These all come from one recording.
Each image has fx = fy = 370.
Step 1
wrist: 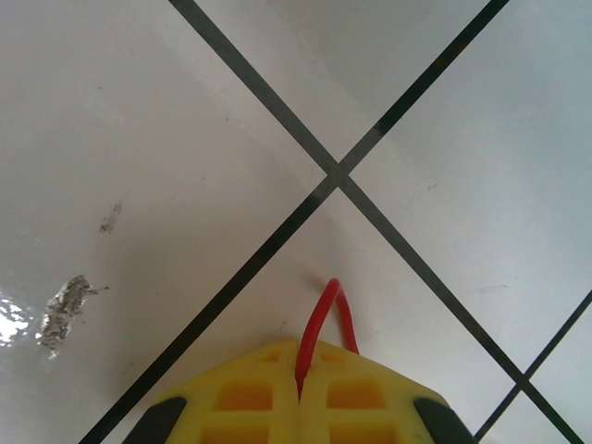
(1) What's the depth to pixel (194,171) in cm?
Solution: The depth is 8.1 cm.
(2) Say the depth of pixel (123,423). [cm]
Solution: The camera is 8.5 cm from pixel (123,423).
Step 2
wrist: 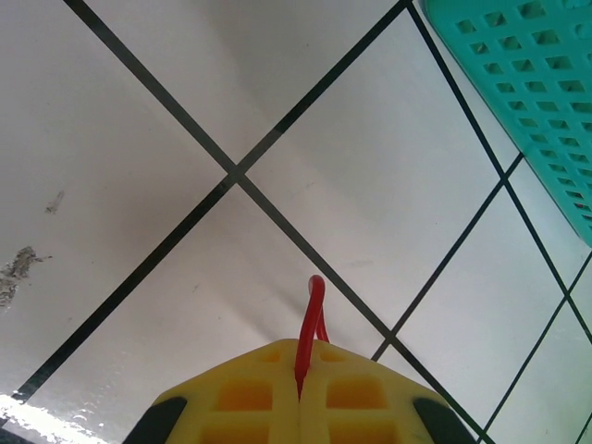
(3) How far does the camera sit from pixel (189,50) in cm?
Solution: About 11.2 cm from the camera.
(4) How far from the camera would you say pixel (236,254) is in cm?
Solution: 12.6 cm from the camera.
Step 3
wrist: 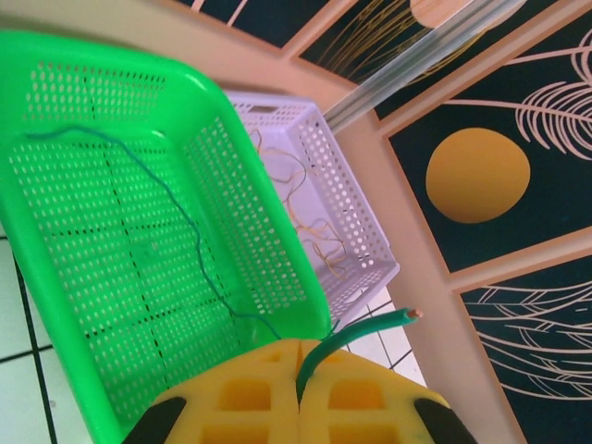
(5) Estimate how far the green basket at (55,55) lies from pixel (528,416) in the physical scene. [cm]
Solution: That's roughly 86.1 cm.
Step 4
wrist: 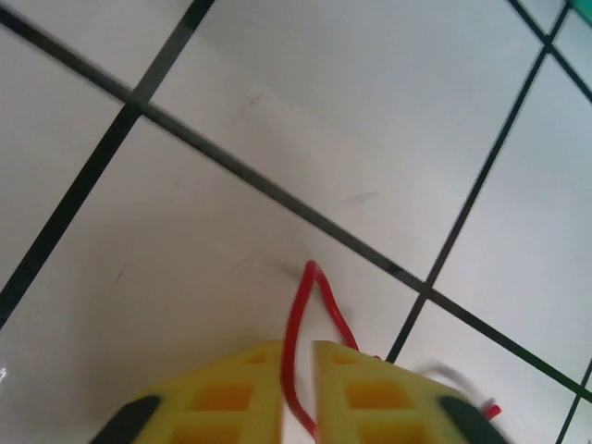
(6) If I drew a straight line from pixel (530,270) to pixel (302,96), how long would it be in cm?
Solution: About 10.8 cm, straight-line.
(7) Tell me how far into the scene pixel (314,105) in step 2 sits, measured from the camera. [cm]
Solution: The depth is 13.3 cm.
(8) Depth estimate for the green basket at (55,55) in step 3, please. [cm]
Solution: It's about 31.0 cm away.
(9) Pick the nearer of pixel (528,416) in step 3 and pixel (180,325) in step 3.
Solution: Pixel (180,325) in step 3 is closer.
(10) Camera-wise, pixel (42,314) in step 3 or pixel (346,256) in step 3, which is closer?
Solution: Pixel (42,314) in step 3 is in front.
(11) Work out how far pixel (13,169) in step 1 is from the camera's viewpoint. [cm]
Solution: Depth: 7.1 cm.
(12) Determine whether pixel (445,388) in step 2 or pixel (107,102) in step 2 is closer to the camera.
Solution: Pixel (107,102) in step 2 is the nearer one.
